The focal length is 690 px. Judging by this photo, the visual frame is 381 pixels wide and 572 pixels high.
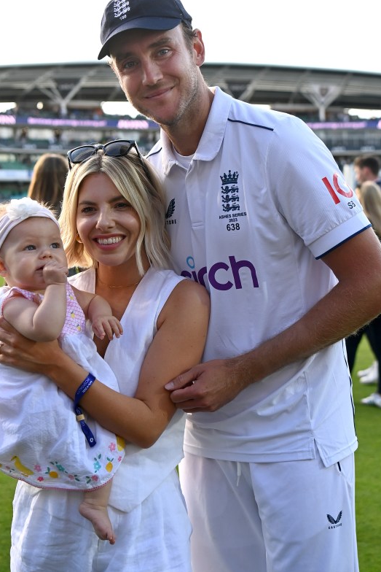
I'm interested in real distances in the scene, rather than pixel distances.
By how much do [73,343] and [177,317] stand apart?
0.33 m

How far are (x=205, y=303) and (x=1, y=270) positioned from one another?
0.67 metres

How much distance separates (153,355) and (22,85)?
6922 centimetres

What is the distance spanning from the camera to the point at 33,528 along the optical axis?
6.68 feet

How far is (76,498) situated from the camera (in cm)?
202

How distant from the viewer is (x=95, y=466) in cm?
194

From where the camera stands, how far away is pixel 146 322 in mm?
2151

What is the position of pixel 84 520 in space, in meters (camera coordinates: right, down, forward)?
(-0.31, 0.68, 1.99)

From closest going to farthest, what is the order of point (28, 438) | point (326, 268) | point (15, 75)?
point (28, 438) → point (326, 268) → point (15, 75)

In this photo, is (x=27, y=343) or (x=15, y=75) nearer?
(x=27, y=343)

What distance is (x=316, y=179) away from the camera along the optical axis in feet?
7.03

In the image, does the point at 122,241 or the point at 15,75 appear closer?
the point at 122,241

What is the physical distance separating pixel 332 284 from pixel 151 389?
2.45 feet

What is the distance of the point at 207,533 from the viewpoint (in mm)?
2509

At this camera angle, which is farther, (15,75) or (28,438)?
(15,75)

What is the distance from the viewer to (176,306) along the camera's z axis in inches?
86.0

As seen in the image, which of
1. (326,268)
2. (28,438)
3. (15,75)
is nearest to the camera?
(28,438)

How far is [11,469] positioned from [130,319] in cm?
57

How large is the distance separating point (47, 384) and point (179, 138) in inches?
37.6

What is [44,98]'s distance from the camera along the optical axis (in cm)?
6976

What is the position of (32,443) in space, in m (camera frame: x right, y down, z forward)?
(-0.44, 0.44, 1.94)

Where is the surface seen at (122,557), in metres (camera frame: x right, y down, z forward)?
(-0.19, 0.78, 1.97)

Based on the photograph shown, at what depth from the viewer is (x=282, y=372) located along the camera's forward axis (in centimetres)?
230
